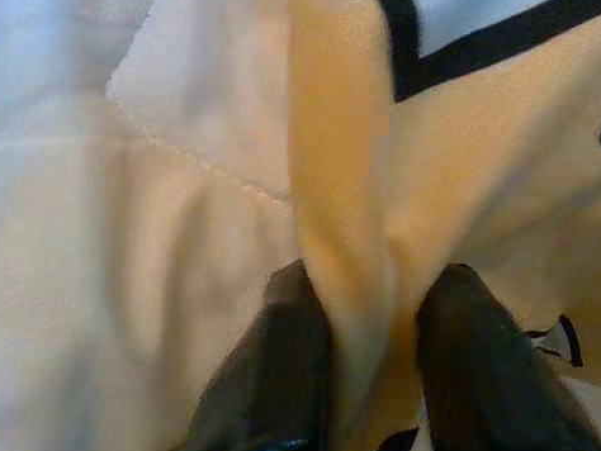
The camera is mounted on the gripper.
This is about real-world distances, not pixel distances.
d(the point at (477, 362), the point at (393, 355)) ... 1.8 cm.
range to the point at (361, 23) ... 7.1 cm.
estimated 3D distance, the point at (425, 381) to the point at (517, 176) ... 3.7 cm.
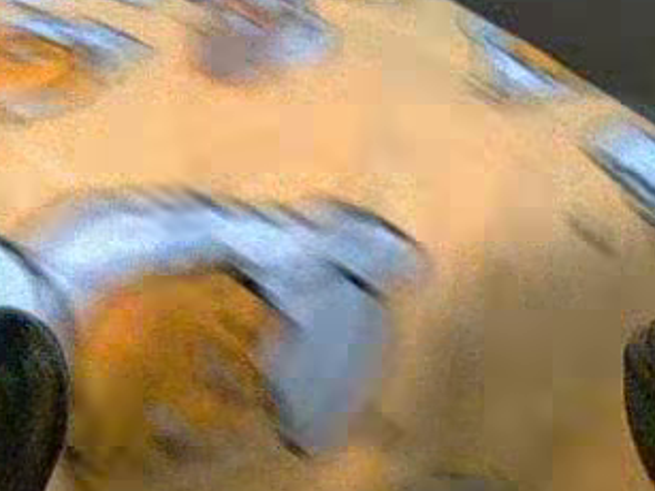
d(the point at (619, 319), the point at (459, 423)) ... 13.9 cm.
range to the point at (350, 282) ... 48.0 cm.
estimated 3D distance, the point at (112, 146) to the point at (374, 321) ... 17.8 cm.
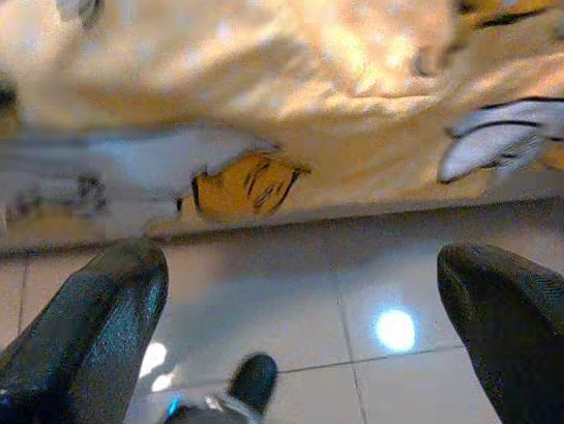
d(the point at (393, 83), the point at (186, 86)) ... 17.3 cm.
range to the point at (398, 292) ... 71.7 cm.
estimated 3D distance, the point at (406, 377) to the point at (398, 292) ... 13.5 cm.
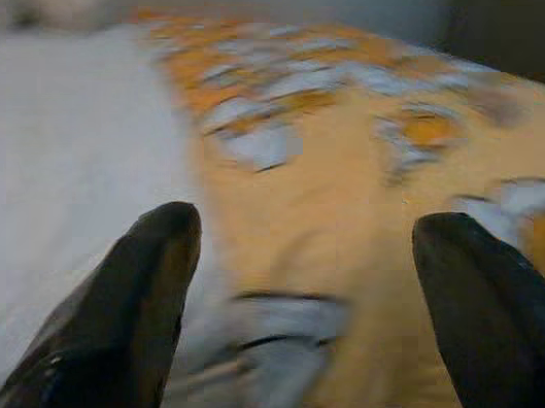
d(the point at (133, 125), the point at (492, 214)) ... 48.9 cm.
range to the point at (228, 286) ... 36.2 cm.
estimated 3D distance, the point at (320, 281) to the point at (241, 155) ... 19.7 cm.
